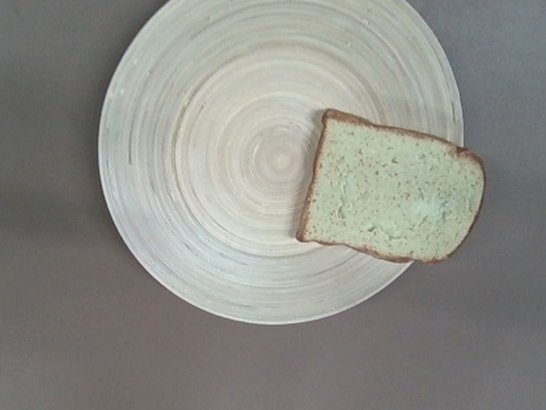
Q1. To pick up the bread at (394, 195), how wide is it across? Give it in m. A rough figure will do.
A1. About 0.14 m

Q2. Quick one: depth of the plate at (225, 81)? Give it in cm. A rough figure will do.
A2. About 42 cm

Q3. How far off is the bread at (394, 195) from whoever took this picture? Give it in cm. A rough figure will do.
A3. About 43 cm

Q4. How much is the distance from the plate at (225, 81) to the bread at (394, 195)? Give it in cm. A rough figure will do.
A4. About 17 cm

